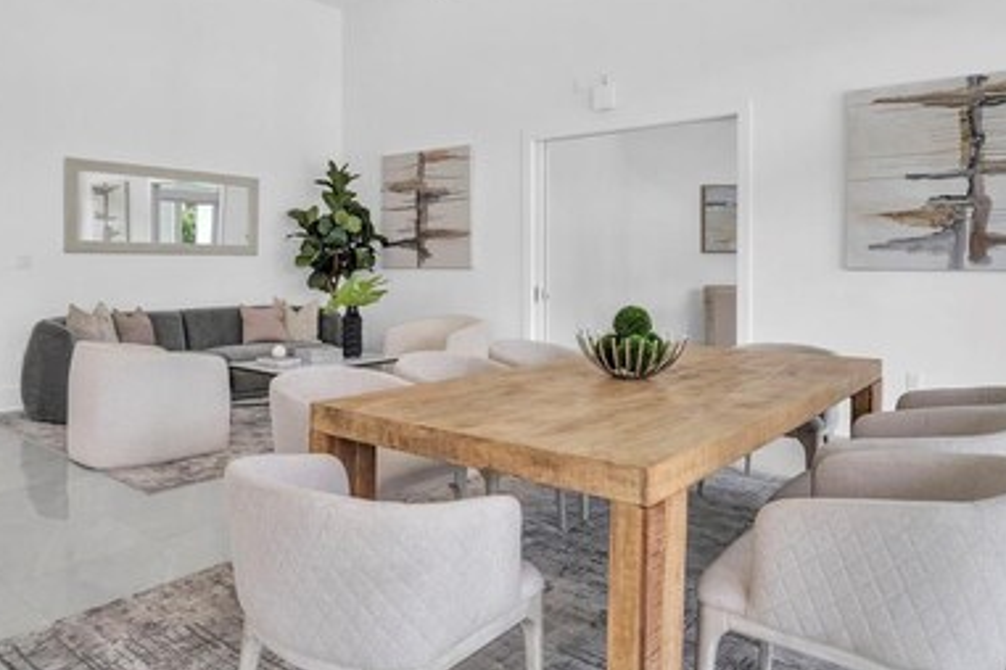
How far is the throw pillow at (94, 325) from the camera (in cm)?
509.8
